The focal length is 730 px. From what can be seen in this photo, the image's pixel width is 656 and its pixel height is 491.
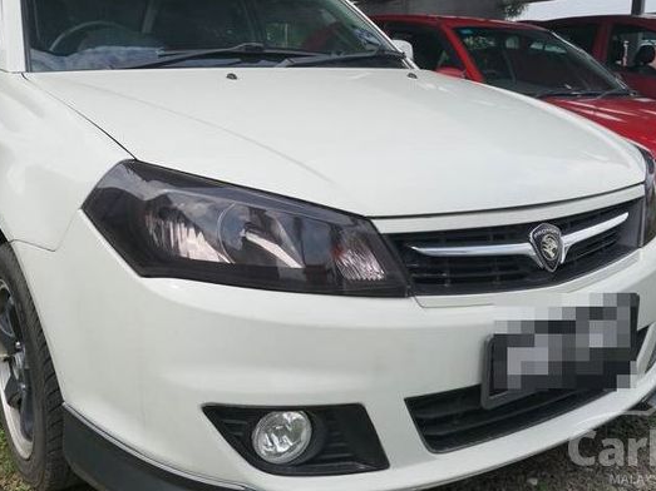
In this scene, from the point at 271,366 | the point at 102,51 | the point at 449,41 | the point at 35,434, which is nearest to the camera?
the point at 271,366

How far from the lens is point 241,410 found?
1432 mm

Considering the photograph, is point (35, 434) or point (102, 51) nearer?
point (35, 434)

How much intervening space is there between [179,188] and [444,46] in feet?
12.1

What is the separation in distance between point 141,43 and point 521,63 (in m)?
3.19

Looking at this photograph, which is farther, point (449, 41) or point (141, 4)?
point (449, 41)

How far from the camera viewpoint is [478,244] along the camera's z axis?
1.56 m

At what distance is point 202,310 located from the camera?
1.36m

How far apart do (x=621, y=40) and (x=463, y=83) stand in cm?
415

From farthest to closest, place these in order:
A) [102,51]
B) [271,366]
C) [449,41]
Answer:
[449,41]
[102,51]
[271,366]

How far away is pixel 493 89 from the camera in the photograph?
2.60 meters

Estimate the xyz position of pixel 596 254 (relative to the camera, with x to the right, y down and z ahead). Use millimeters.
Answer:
(639, 21, 1802)

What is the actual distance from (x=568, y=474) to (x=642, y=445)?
0.29 meters

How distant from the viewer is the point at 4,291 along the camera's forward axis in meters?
1.98

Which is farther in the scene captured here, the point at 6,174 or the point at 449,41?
the point at 449,41

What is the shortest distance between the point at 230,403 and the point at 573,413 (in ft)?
2.77

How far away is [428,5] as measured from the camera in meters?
16.9

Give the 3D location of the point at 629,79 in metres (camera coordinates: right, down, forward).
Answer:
(2.41, -1.34, 6.00)

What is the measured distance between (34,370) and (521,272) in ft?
3.74

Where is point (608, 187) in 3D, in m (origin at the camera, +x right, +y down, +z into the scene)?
(0.70, -0.15, 1.87)

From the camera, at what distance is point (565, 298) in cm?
163

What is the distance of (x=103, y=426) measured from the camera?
1536mm

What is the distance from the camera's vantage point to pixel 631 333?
179cm
